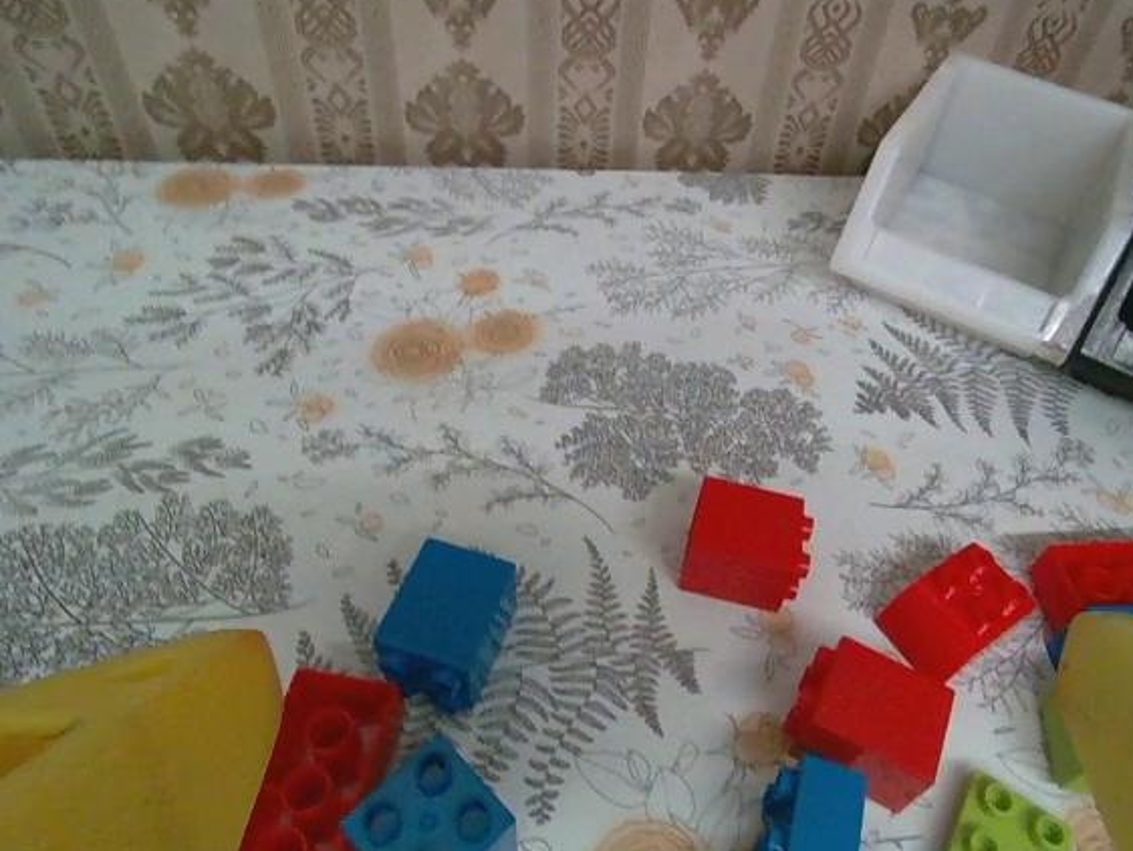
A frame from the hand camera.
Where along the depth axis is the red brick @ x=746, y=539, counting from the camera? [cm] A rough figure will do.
Somewhere near 28 cm.
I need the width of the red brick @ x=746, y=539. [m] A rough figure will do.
About 0.04 m.
